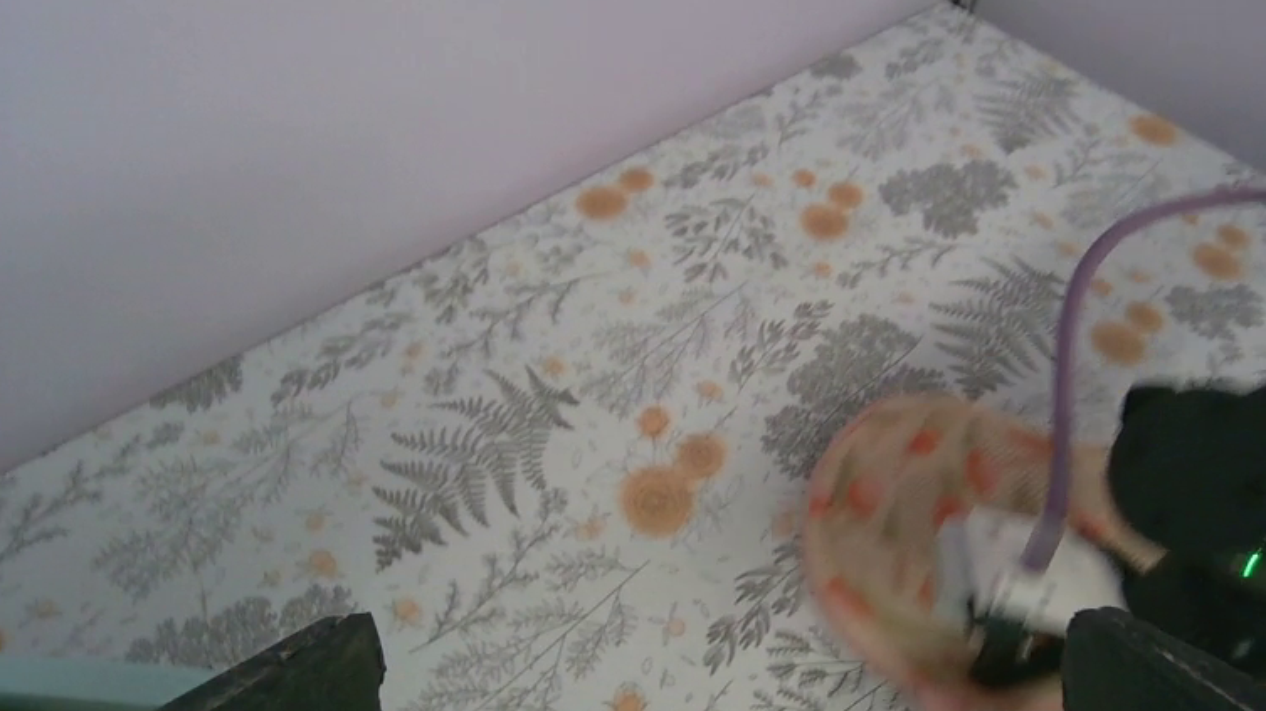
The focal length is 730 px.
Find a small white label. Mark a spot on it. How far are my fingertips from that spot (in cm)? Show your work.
Where the fingertips would meet: pixel (718, 651), depth ~ 9.5 cm
Small white label: pixel (1039, 600), depth ~ 27.9 cm
Forward = object depth - fingertip depth = 27.9 - 9.5 = 18.4 cm
Right of the fingertips ~ 12.8 cm
Down from the fingertips ~ 4.8 cm
Distance = sqrt(forward**2 + right**2 + down**2) = sqrt(18.4**2 + 12.8**2 + 4.8**2) = 22.9 cm
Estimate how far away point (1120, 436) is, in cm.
24.5
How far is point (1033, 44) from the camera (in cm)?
80.3
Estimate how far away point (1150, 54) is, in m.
0.718
